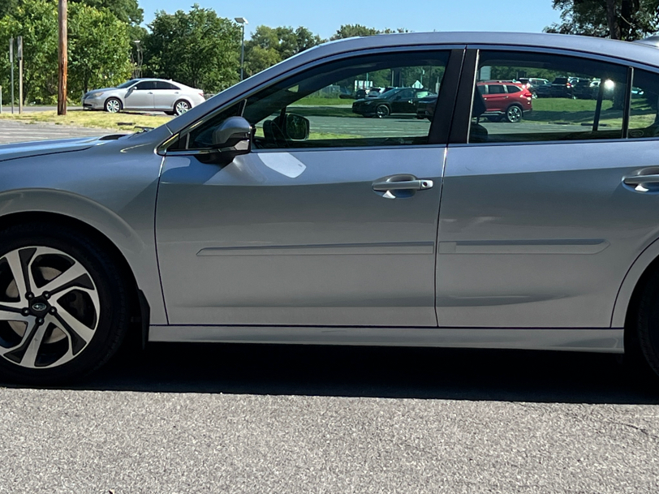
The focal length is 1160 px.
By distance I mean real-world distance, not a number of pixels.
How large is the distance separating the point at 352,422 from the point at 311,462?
560mm

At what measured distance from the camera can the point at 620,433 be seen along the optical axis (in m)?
4.57

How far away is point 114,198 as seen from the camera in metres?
5.17

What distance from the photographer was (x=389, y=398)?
16.8 ft

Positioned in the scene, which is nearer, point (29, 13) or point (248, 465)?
point (248, 465)

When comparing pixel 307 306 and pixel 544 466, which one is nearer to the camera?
pixel 544 466

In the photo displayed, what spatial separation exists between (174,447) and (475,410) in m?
1.31

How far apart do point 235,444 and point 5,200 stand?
5.35ft

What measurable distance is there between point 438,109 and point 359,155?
0.40 meters

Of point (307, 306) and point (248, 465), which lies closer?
point (248, 465)

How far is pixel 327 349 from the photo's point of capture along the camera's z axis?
6.20 m

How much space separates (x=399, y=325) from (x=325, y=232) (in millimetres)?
521

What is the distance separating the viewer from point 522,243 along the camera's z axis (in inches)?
194

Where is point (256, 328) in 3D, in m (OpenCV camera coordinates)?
(-0.32, 0.36, 5.14)

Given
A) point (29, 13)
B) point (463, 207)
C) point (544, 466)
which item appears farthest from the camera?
point (29, 13)

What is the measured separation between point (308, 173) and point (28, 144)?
58.2 inches

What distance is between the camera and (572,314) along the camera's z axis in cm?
495

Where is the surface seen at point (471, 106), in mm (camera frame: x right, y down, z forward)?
(625, -620, 5104)

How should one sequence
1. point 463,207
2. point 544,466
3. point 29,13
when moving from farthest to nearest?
1. point 29,13
2. point 463,207
3. point 544,466

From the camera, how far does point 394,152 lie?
5074mm

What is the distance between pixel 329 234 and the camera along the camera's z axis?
5021mm

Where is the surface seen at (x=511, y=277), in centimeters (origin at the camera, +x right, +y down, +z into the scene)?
(78, 13, 496)

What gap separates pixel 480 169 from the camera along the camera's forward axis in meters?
4.97
